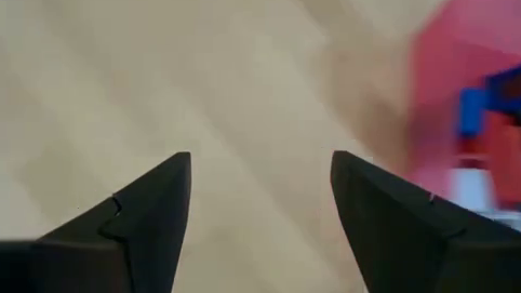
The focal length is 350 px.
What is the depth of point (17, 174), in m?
0.265
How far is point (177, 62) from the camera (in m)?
0.304
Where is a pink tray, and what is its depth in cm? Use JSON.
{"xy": [492, 28], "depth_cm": 32.4}
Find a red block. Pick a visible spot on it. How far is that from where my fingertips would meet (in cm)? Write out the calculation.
Where the fingertips would meet: pixel (267, 167), depth ≈ 10.9 cm
Red block: pixel (507, 140), depth ≈ 29.3 cm
Forward = object depth − fingertip depth = 29.3 − 10.9 = 18.4 cm
Right of the fingertips ≈ 22.1 cm
Down from the fingertips ≈ 0.9 cm
Straight-line distance = √(forward² + right² + down²) = √(18.4² + 22.1² + 0.9²) = 28.8 cm
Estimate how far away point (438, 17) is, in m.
0.301
